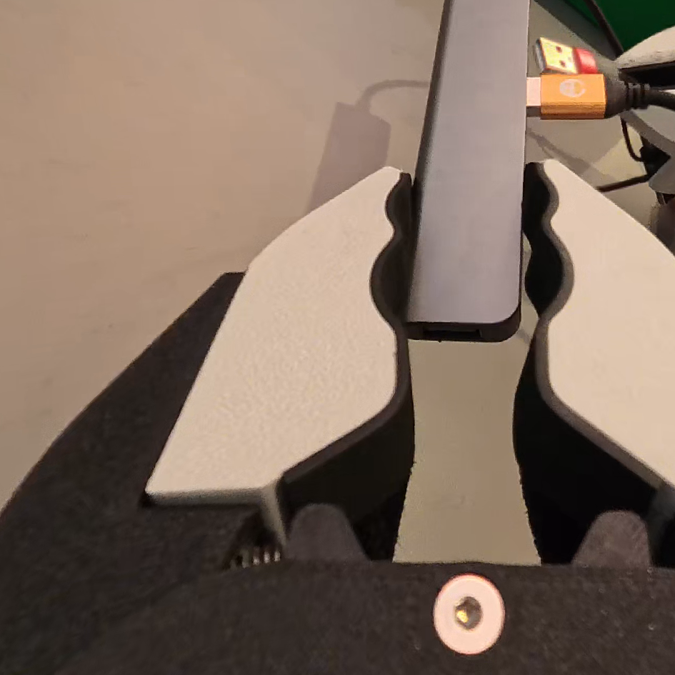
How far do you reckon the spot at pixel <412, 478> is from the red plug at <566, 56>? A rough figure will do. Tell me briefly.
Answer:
I'd say 14 centimeters.
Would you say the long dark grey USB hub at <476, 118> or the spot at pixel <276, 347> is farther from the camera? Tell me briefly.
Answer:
Farther: the long dark grey USB hub at <476, 118>
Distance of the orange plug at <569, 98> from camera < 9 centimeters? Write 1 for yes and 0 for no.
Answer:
0
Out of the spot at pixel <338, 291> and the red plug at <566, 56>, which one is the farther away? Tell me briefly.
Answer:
Farther: the red plug at <566, 56>
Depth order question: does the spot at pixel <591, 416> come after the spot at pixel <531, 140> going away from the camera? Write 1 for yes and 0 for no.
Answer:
0
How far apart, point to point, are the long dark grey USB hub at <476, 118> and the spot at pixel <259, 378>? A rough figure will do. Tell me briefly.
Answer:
Best guess: 9 centimeters.
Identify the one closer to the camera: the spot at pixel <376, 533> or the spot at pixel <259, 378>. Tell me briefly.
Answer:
The spot at pixel <259, 378>.
